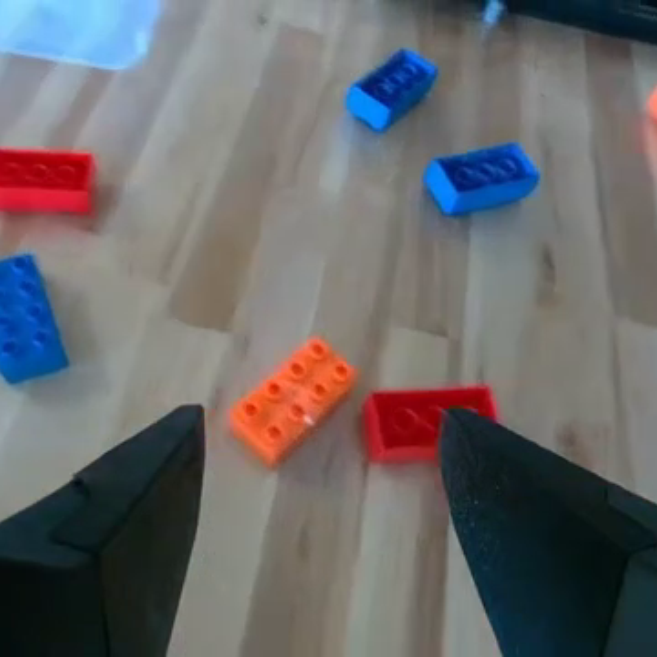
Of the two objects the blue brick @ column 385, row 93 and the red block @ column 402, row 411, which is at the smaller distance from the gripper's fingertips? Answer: The red block.
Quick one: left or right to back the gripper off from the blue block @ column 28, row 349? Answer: Right.
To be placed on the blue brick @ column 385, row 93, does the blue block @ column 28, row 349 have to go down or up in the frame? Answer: Up.
